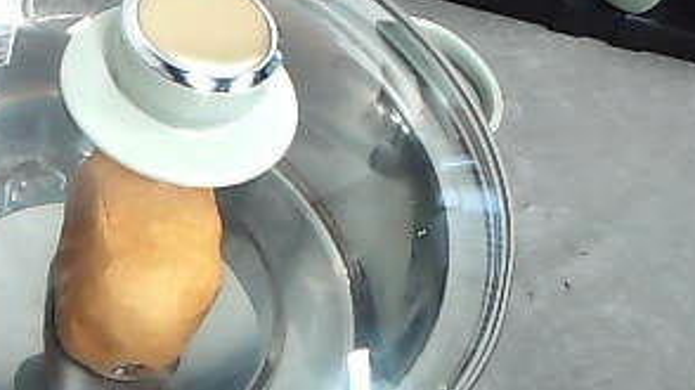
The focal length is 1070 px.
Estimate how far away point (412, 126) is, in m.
0.41
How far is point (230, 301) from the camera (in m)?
0.45
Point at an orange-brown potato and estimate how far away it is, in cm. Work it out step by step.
Position in the image: (138, 268)
Endpoints: (58, 255), (218, 288)
Apparent size = √((218 − 58)² + (288 − 255)²) = 163 px
True size ≈ 5.6 cm
Distance from the camera = focal length × true size / apparent size = 1070 × 5.6 / 163 = 36.8 cm
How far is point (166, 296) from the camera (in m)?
0.36
